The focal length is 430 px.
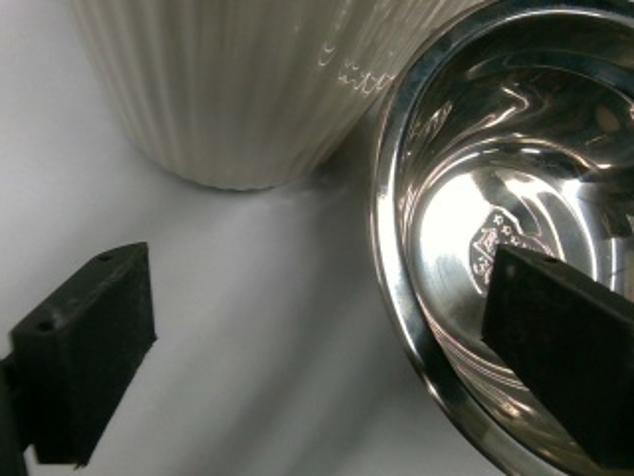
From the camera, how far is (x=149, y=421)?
0.383 feet

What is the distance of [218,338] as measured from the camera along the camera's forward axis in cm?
12.6

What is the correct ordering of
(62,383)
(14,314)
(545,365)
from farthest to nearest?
(14,314), (545,365), (62,383)

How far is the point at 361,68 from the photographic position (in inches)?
3.12

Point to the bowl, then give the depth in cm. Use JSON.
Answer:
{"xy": [537, 149], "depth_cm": 15.4}

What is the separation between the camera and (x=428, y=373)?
0.306 feet

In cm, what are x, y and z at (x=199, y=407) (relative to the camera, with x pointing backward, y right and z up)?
(-12.1, -3.4, -4.9)

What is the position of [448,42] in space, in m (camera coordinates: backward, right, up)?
(-0.112, 0.033, 0.049)

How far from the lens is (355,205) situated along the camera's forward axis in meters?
0.15

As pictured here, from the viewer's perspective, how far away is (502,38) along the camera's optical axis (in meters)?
0.12

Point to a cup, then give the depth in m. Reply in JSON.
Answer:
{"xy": [258, 82], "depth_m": 0.073}

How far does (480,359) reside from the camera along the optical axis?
5.50 inches

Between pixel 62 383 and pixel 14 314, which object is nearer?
pixel 62 383

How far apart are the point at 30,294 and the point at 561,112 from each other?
0.17 meters

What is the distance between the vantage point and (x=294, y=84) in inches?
2.97

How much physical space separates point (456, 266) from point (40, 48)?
0.511 feet

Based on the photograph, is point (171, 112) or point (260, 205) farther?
point (260, 205)

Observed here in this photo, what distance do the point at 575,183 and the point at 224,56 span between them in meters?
0.14

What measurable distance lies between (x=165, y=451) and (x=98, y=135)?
9.7 centimetres
